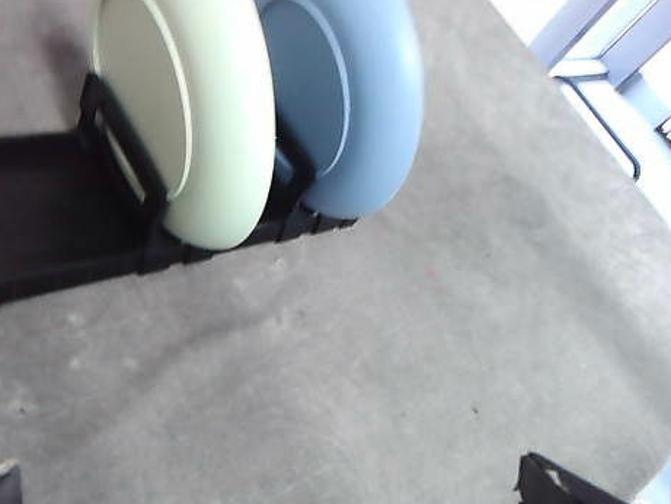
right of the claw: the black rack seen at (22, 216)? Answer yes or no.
no
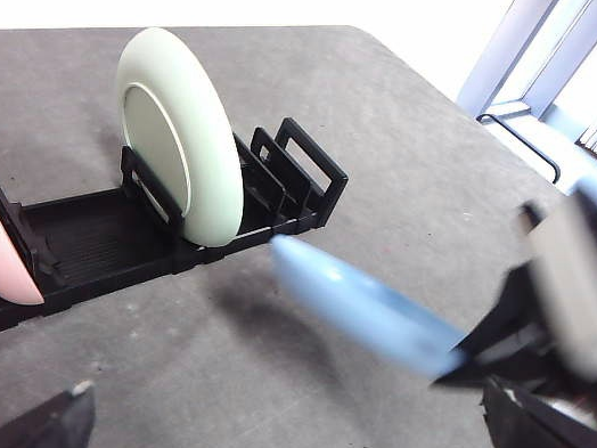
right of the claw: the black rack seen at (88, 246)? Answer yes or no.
no
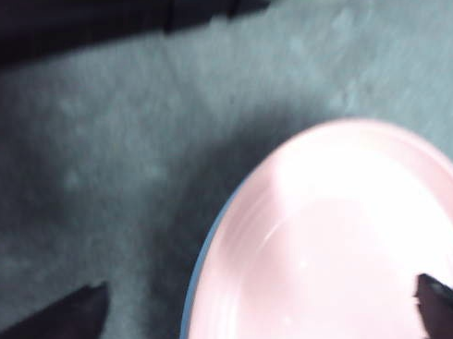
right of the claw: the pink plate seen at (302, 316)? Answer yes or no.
yes
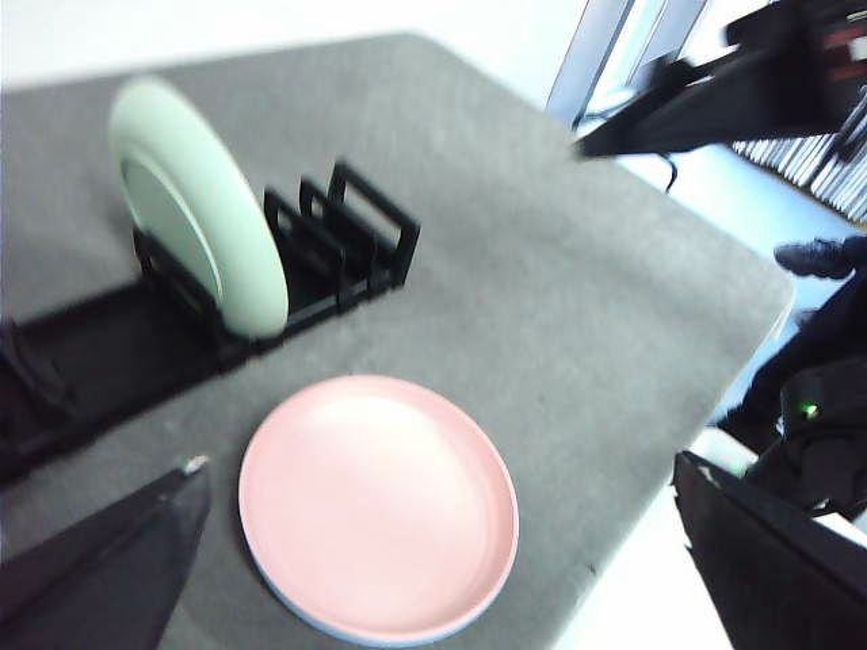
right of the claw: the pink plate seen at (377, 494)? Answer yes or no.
no
